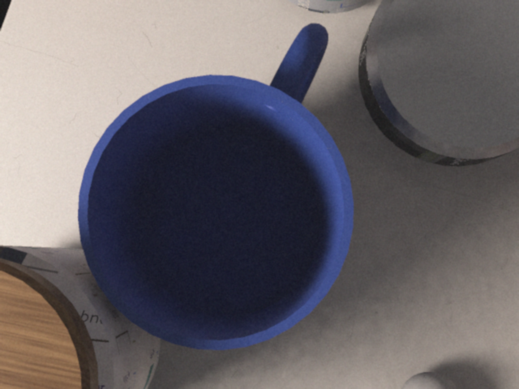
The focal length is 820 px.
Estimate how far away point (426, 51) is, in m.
0.332
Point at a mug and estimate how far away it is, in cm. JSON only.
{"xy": [219, 206], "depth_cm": 35.8}
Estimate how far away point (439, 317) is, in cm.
35.8
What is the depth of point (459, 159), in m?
0.334
